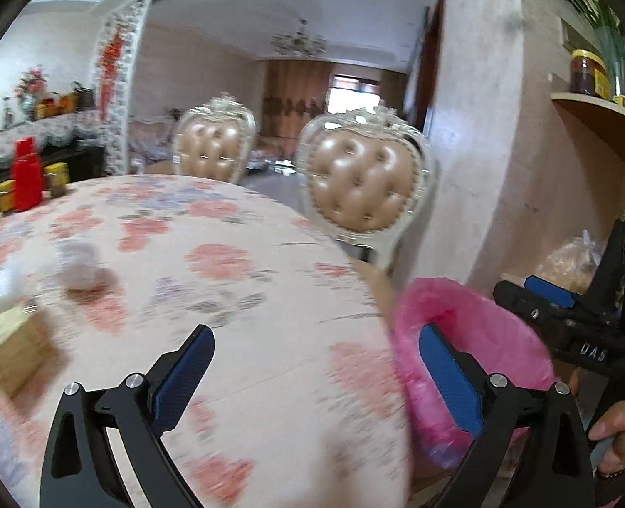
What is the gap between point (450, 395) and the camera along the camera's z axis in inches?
2.98

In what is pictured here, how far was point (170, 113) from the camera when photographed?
2.924m

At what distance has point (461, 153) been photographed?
0.617 m

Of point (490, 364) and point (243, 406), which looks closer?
point (243, 406)

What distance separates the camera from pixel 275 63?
4.485 meters

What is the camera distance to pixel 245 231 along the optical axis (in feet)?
1.467

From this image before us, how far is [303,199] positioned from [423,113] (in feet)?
5.159

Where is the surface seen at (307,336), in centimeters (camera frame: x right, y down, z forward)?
(-0.6, 8.2, 24.7)

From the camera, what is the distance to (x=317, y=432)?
156 mm

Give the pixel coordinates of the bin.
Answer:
[502, 328]

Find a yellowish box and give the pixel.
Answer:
[16,348]

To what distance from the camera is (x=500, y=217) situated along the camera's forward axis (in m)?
0.376

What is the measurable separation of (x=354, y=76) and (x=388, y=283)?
507.8 cm

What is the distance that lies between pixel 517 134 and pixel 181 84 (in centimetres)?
425.4

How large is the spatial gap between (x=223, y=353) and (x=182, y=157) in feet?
4.363

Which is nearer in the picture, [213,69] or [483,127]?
[483,127]

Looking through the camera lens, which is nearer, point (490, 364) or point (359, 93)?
point (490, 364)

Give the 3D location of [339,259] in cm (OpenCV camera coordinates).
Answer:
(4.2, 0.8, 40.4)

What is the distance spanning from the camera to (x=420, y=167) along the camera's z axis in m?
0.847
